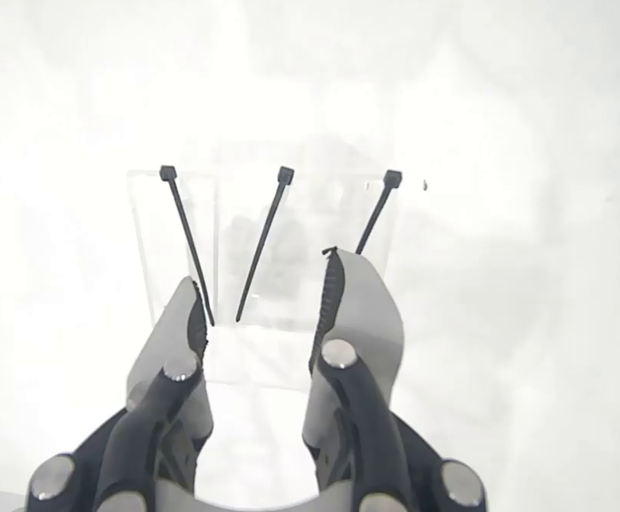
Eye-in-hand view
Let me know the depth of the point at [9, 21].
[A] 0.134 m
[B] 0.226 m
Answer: [A]
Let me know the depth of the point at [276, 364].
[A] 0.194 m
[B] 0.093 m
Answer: [A]
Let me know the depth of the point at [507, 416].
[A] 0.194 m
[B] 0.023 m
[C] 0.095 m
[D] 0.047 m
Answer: [A]
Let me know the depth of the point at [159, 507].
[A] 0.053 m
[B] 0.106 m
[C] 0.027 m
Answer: [A]
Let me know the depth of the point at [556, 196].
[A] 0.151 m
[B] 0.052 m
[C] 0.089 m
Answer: [A]
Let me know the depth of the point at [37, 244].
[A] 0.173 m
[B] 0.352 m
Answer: [A]
